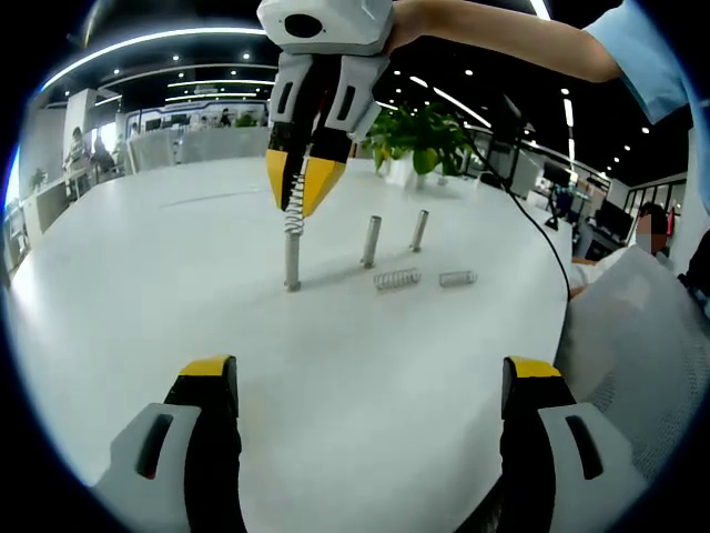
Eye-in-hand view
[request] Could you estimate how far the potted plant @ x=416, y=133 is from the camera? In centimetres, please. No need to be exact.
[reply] about 60 cm
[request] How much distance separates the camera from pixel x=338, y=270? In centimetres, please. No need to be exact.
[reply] about 26 cm
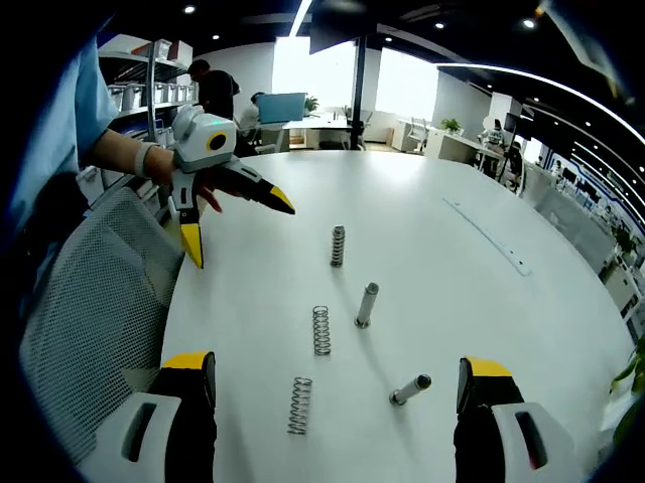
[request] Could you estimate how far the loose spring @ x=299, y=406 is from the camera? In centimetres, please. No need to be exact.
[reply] about 15 cm
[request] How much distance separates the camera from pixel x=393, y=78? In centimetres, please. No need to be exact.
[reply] about 317 cm
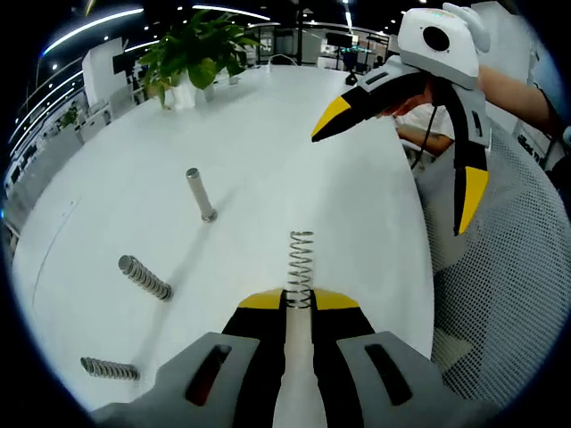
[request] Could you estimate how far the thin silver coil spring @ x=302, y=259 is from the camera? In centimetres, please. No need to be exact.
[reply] about 16 cm
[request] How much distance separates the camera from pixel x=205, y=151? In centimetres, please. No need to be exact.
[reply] about 27 cm
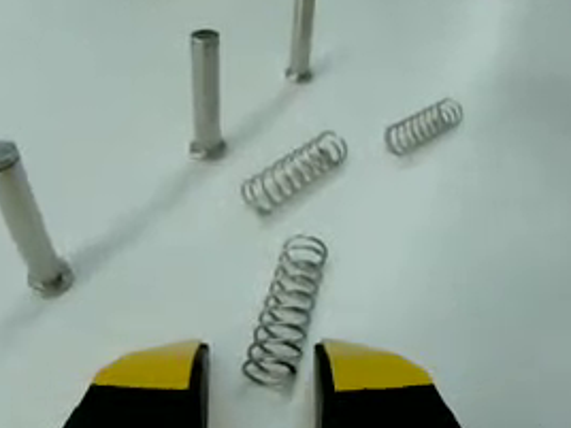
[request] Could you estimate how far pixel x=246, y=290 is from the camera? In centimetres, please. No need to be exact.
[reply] about 16 cm
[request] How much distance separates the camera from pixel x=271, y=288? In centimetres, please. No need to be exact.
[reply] about 16 cm
